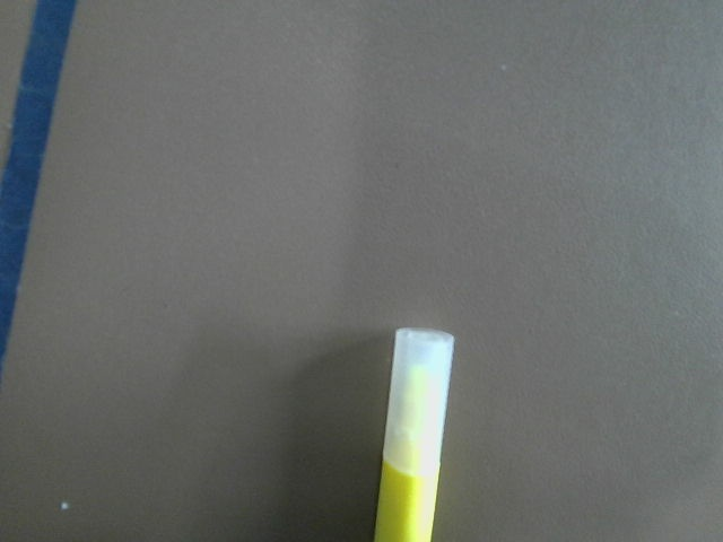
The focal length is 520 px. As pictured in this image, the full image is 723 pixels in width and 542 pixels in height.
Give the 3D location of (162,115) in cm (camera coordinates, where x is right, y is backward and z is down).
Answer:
(-5.3, -13.7, -4.0)

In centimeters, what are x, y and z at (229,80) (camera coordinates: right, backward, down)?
(-3.5, -13.6, -4.9)

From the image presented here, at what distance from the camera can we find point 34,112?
0.446 ft

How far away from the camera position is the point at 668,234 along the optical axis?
0.144 meters

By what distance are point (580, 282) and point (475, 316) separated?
30mm

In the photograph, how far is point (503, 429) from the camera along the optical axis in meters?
0.149

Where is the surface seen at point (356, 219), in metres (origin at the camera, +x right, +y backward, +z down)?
(-0.002, -0.141, -0.013)

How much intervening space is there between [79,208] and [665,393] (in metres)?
0.170

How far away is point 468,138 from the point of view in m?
0.140

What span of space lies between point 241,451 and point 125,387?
1.44 inches

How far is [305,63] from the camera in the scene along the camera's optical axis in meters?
0.136

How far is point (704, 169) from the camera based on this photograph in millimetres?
142

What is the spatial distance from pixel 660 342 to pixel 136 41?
164 millimetres

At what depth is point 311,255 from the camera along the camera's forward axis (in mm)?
142

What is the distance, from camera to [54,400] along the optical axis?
0.145 m

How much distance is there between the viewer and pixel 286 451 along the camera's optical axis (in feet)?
0.486

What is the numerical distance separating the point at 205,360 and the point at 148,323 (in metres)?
0.018
